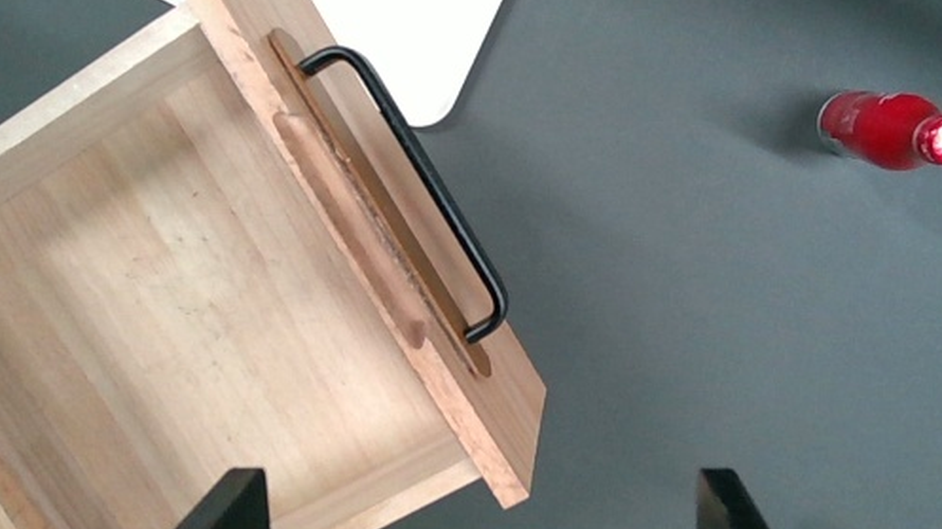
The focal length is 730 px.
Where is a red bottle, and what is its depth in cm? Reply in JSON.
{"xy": [897, 131], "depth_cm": 45.8}
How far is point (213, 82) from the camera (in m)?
0.439
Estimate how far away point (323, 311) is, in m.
0.456
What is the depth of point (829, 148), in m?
0.608
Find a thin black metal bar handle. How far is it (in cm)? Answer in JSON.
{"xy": [336, 52], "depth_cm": 35.8}
